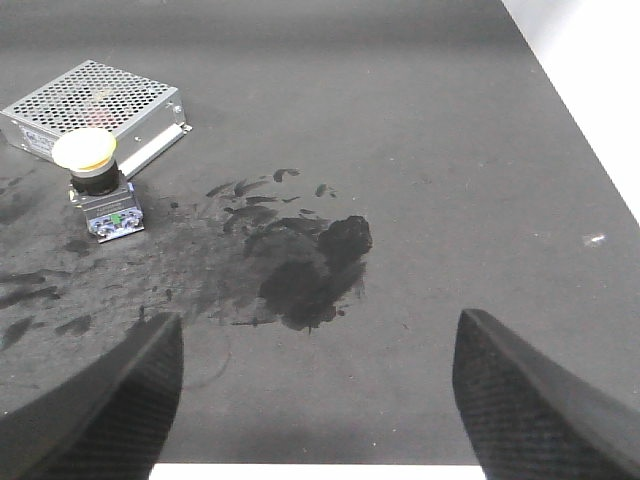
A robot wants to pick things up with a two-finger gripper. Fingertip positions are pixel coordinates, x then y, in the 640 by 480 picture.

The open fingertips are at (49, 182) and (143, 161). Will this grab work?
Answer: Yes

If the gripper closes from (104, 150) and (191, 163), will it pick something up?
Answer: No

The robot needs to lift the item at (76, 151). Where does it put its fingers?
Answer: [[33, 185], [160, 171]]

